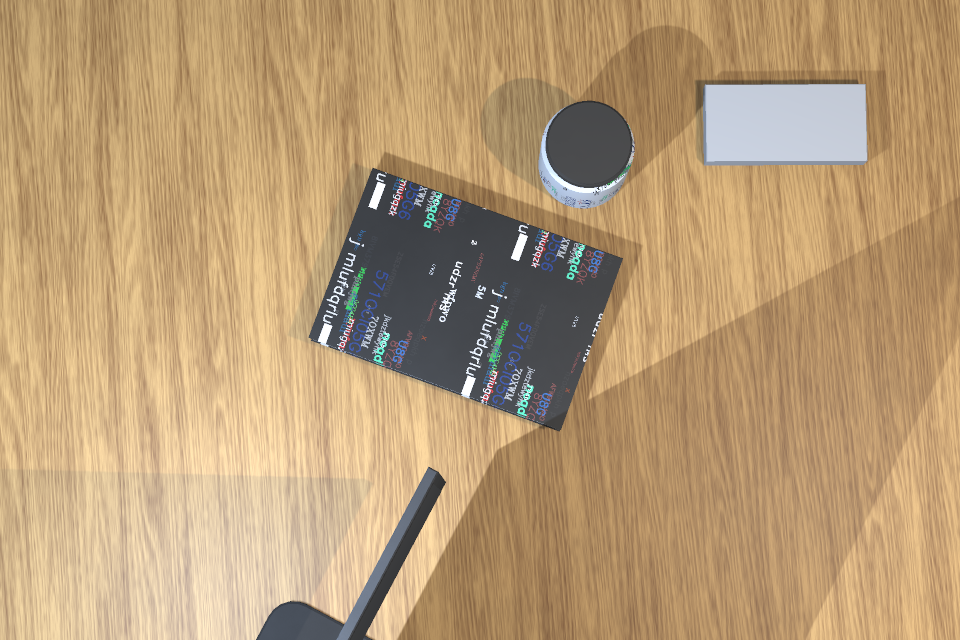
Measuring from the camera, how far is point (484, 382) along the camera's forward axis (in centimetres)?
181.0

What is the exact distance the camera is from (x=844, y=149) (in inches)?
72.47

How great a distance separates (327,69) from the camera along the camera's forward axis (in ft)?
6.141

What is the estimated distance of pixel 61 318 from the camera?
1.847 m

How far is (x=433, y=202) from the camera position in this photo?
1827 mm

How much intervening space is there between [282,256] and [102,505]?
0.936ft

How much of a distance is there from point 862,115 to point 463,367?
0.442 m

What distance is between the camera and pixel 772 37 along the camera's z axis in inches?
73.83

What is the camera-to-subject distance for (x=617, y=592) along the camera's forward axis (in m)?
1.821

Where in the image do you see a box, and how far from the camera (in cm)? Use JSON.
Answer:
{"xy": [785, 124], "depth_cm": 184.3}

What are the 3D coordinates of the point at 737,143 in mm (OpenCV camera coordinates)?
(241, -165, 1841)

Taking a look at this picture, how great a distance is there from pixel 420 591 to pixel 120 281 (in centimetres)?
40.4

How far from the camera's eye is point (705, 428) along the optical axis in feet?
6.025

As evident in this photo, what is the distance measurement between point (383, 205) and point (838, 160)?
42.6cm

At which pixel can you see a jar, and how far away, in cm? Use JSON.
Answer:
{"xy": [585, 154], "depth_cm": 175.0}

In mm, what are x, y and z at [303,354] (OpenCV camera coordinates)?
(-165, 32, 1843)
